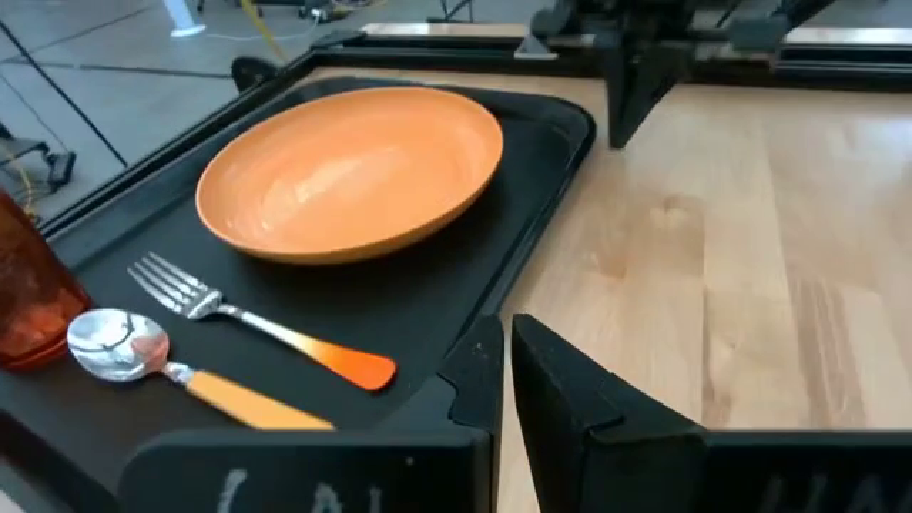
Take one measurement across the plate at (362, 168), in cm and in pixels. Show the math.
Real span ~ 25.4 cm
Edge pixels: (199, 214), (502, 139)
Span in pixels = sqrt((502 - 199)**2 + (214 - 139)**2) = 312 px
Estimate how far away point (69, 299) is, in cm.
32.1
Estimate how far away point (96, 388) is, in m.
0.284
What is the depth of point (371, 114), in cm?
46.7
